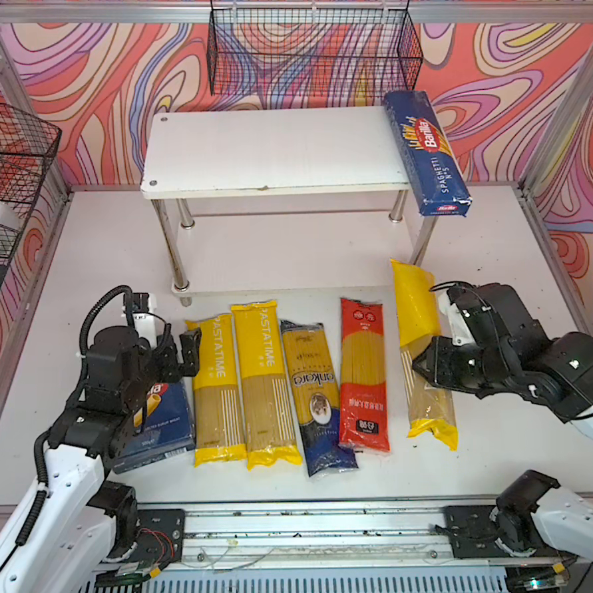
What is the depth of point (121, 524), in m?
0.65
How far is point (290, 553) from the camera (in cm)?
73.9
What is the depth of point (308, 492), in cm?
79.1
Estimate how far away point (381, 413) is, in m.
0.86
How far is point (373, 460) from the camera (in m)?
0.82
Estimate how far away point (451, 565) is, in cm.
73.9
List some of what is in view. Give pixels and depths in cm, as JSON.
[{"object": "blue Barilla spaghetti bag", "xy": [443, 194], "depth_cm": 69.2}, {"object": "clear blue Ankara spaghetti bag", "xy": [327, 441], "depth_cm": 81.8}, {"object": "blue Barilla pasta box", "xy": [165, 424], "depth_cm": 79.2}, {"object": "red spaghetti bag", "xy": [364, 404], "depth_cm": 85.4}]
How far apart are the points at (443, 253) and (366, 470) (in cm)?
51.5
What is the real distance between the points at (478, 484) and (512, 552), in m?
0.11
